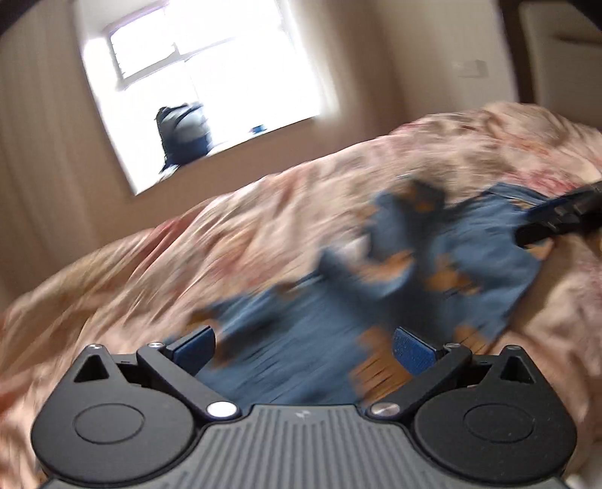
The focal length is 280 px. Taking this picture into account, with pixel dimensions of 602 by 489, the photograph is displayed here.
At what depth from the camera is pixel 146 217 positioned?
1540 millimetres

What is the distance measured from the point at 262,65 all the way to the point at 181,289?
1882 mm

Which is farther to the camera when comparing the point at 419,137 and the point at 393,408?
the point at 419,137

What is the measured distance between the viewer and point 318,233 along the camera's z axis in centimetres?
35.4

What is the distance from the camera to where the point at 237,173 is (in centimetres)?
159.4

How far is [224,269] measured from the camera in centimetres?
35.1

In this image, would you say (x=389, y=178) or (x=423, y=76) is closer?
(x=389, y=178)

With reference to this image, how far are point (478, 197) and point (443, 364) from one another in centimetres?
29.4

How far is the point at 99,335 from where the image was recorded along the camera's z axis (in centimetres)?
31.9

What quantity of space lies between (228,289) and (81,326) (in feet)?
0.966

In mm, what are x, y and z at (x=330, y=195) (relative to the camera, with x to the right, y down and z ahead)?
(39, -94, 412)

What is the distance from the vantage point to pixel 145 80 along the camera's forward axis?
1407 mm

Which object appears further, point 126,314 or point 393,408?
point 126,314

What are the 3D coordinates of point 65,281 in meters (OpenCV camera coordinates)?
(-0.487, 0.046, 0.412)

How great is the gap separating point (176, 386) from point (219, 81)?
2038 millimetres

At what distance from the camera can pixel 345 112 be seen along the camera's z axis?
1.521 metres

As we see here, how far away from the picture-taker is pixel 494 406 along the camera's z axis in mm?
52

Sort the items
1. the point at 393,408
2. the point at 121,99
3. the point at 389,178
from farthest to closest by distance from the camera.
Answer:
1. the point at 121,99
2. the point at 389,178
3. the point at 393,408

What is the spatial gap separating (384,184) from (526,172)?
223 mm

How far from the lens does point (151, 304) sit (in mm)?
340

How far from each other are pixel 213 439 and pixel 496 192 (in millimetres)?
373

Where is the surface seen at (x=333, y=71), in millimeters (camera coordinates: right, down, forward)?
(170, -1116, 1397)

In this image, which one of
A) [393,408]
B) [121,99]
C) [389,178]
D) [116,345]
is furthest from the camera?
[121,99]
